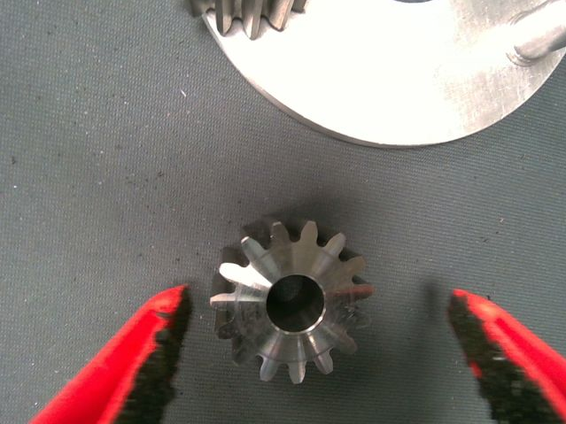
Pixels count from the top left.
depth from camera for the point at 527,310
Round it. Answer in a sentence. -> I'd say 5 inches.
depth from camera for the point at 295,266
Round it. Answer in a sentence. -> I'd say 3 inches.
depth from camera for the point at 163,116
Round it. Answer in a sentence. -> I'd say 4 inches.
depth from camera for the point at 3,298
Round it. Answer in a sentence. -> I'd say 4 inches.
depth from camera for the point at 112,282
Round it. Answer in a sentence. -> I'd say 4 inches.
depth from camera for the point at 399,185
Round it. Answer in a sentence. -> I'd say 5 inches.
